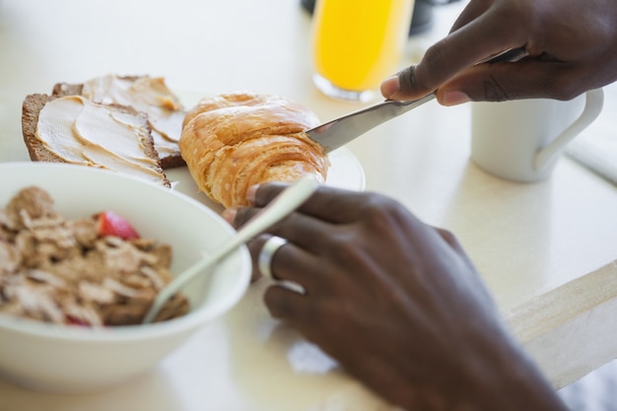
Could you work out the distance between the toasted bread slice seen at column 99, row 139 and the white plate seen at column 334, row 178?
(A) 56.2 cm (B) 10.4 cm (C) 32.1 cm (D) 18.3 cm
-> (D)
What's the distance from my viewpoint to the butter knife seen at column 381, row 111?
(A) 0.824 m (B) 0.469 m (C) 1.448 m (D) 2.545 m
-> (A)
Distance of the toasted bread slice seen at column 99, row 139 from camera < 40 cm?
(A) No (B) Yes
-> (A)
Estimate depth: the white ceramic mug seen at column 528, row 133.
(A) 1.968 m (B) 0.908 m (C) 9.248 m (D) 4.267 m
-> (B)
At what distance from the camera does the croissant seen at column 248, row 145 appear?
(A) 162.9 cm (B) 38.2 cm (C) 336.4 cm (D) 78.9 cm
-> (D)
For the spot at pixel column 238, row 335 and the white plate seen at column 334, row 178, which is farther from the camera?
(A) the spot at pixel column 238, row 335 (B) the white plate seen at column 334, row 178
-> (B)
